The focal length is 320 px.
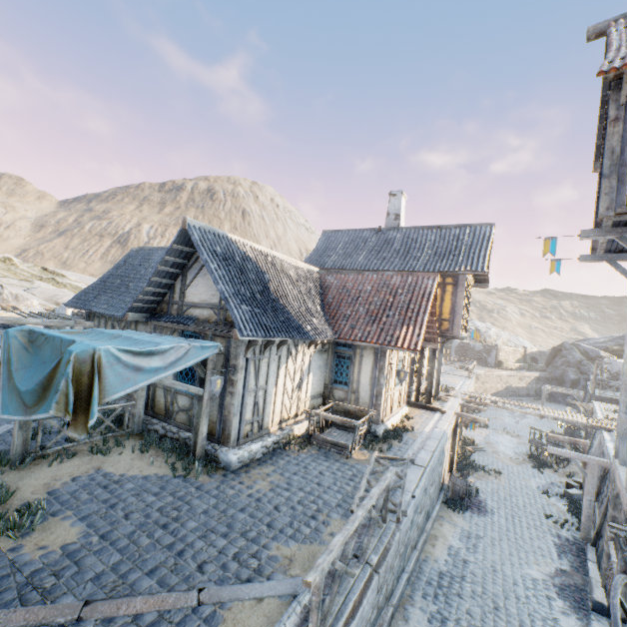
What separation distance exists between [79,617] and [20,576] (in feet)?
4.25

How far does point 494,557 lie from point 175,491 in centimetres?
1008

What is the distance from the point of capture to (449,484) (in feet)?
47.3

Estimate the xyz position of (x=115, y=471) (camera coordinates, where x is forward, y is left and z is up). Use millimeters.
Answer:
(7403, 4608, -3676)

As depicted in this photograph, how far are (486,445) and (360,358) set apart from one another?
51.4ft

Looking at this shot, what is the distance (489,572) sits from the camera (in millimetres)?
9191

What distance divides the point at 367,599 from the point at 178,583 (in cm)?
281

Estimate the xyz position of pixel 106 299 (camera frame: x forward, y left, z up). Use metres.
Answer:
(12.50, 8.14, 0.58)

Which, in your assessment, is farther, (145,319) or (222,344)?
(145,319)

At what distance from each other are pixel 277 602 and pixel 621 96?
1155 centimetres

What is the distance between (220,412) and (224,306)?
2944 mm

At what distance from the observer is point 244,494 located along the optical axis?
707 centimetres

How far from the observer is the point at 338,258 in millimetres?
19086

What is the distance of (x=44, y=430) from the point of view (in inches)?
347

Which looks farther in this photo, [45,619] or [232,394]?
[232,394]

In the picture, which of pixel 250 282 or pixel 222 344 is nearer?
pixel 222 344

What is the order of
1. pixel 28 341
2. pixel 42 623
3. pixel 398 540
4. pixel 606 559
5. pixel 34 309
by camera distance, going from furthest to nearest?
1. pixel 34 309
2. pixel 606 559
3. pixel 28 341
4. pixel 398 540
5. pixel 42 623

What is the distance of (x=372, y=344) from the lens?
457 inches

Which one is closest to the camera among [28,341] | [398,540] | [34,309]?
[398,540]

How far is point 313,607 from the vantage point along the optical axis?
148 inches

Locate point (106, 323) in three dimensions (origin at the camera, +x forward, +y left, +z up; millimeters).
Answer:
(12435, 8094, -403)

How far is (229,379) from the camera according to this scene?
857 centimetres

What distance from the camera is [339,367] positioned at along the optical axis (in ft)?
41.2
